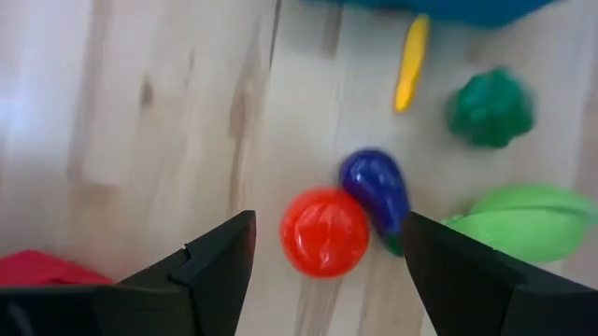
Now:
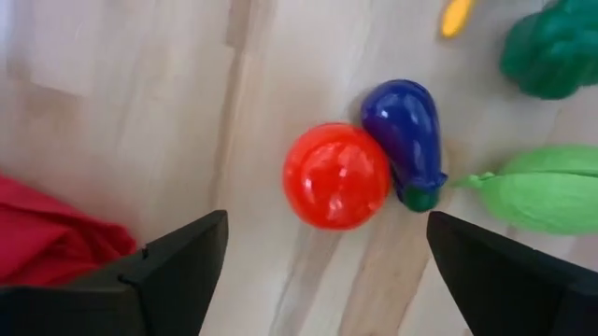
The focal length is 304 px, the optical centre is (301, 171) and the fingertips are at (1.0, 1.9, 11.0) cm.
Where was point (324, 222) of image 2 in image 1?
[317, 272]
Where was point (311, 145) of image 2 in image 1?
[299, 207]
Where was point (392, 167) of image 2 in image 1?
[373, 220]
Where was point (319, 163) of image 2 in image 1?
[307, 221]
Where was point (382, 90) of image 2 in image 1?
[353, 157]
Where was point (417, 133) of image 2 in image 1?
[386, 189]
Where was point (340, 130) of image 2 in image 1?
[322, 193]
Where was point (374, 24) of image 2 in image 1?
[342, 107]
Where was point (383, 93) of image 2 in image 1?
[354, 160]
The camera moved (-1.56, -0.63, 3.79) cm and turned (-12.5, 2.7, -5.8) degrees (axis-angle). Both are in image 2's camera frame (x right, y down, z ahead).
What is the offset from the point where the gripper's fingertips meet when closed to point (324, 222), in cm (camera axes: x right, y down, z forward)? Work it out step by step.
Match in image 1: (317, 272)
Lens distortion: small
Corrected for the turn = (317, 272) rotated by (12.5, -2.7, 5.8) degrees = (296, 203)
Parallax in x = 296 − 324 = -28 px
Pixels from centre = 296 − 301 = -5 px
Depth = (focal length × move right − pixels from centre × move ahead) / parallax = (304 × (-1.56) − (-5) × 3.79) / (-28) = (-474.24 − (-18.95)) / (-28) = -455.29 / (-28) = 16.3 cm
Right of the camera = (x − centre x) × depth / focal length = (324 − 301) × 16.3 / 304 = 1.2 cm
Down from the camera = (y − centre y) × depth / focal length = (222 − 171) × 16.3 / 304 = 2.7 cm
Offset = (right, down, depth) − fingertips = (1.2, 2.7, 16.3) − (1.0, 1.9, 11.0) = (0.2, 0.8, 5.3) cm
Between the fingers? no
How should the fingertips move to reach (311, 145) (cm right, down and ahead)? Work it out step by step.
Match in image 1: (299, 207)
Lens distortion: small
Corrected for the turn = (299, 207) rotated by (12.5, -2.7, 5.8) degrees = (284, 139)
Parallax in x = 284 − 311 = -27 px
Pixels from centre = 284 − 301 = -17 px
Depth = (focal length × move right − pixels from centre × move ahead) / parallax = (304 × (-1.56) − (-17) × 3.79) / (-27) = (-474.24 − (-64.43)) / (-27) = -409.81 / (-27) = 15.2 cm
Right of the camera = (x − centre x) × depth / focal length = (311 − 301) × 15.2 / 304 = 0.5 cm
Down from the camera = (y − centre y) × depth / focal length = (145 − 171) × 15.2 / 304 = -1.3 cm
Offset = (right, down, depth) − fingertips = (0.5, -1.3, 15.2) − (1.0, 1.9, 11.0) = (-0.5, -3.2, 4.2) cm
Between the fingers? no
